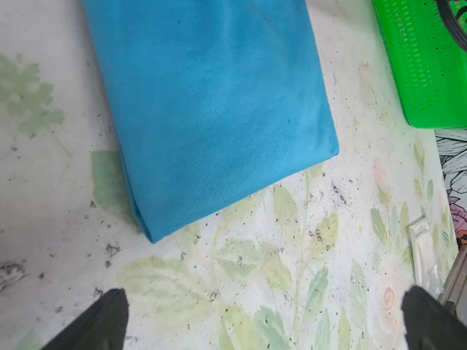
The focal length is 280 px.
### Are the fingertips left or right of the bright green perforated plastic tray located at (441, 80) from this viewpoint?
A) left
B) right
A

### Is 800 mm of forward travel too little to carry the fingertips to the point where they line up with the bright green perforated plastic tray located at (441, 80)?
A) Yes
B) No
B

